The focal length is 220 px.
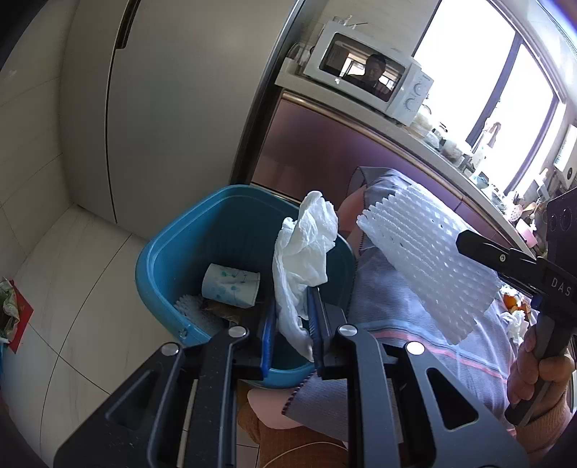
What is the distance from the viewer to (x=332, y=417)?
0.330 feet

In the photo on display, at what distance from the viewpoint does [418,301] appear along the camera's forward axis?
0.161m

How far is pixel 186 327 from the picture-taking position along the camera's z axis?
5.32 inches

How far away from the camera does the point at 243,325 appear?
81 mm

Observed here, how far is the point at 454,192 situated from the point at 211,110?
0.808 meters

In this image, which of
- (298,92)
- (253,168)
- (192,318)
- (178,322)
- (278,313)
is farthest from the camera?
(253,168)

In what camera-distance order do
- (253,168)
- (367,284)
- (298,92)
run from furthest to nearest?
(253,168) > (298,92) > (367,284)

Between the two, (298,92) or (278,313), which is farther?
(298,92)

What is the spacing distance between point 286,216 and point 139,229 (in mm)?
817

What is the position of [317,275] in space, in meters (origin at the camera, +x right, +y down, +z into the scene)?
(0.014, 0.023, 0.116)

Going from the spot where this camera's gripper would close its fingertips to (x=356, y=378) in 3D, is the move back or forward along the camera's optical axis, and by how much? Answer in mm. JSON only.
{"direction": "back", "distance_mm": 77}

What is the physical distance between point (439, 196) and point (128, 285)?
1214 mm

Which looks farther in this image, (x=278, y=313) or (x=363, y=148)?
(x=363, y=148)

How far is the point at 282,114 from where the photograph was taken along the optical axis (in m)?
0.558

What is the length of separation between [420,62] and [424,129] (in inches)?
20.67

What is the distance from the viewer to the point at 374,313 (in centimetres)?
15.9

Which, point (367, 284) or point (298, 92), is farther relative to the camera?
point (298, 92)

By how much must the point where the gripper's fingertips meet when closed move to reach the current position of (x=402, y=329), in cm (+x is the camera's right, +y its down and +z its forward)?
(8.2, 3.7, 0.6)

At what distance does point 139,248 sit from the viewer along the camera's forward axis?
82.0 cm

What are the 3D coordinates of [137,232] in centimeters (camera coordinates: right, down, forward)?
(-66.8, 0.0, 80.0)

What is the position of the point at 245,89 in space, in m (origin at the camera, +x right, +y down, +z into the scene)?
(-0.109, -0.337, 0.438)

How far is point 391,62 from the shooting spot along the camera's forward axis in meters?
0.538

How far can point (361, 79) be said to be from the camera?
61.2cm

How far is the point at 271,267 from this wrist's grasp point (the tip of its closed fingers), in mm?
190

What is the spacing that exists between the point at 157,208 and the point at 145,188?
9.2 centimetres

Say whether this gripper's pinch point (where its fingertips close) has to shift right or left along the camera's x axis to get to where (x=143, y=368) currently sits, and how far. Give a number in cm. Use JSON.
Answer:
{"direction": "left", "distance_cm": 5.0}

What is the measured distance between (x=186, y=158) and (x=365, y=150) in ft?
1.717
